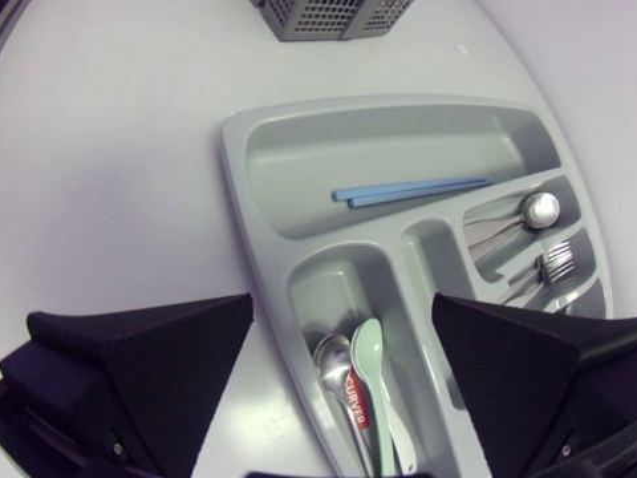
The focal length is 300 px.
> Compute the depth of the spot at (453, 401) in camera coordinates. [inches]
6.0 inches
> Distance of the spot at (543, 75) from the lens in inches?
17.4 inches
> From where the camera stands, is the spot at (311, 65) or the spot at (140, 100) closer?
The spot at (140, 100)
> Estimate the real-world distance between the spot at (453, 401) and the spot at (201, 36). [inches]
13.1 inches
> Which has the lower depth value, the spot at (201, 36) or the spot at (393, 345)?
The spot at (393, 345)
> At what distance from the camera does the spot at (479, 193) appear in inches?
7.5 inches
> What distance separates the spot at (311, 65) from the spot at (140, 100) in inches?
5.7 inches
